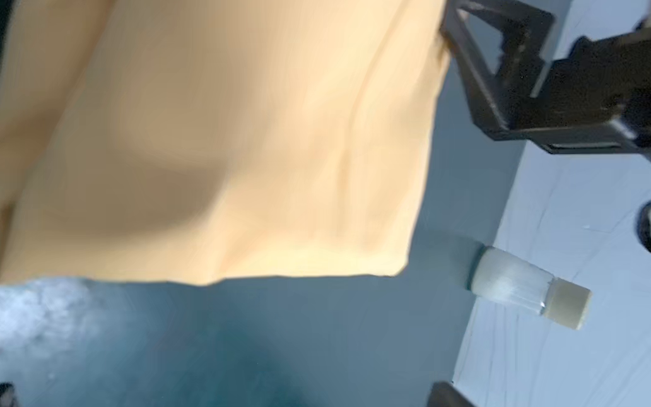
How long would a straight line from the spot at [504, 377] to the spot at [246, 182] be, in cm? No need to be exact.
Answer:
That's roughly 70 cm.
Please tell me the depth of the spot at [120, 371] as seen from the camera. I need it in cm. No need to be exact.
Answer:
Maybe 13 cm.
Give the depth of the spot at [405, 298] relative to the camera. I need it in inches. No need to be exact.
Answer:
Its depth is about 15 in.
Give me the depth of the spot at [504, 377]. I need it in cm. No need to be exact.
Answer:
Roughly 71 cm.
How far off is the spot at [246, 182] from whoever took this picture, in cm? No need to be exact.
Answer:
The camera is 11 cm from the spot at [246, 182].
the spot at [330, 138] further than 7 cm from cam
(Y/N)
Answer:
Y
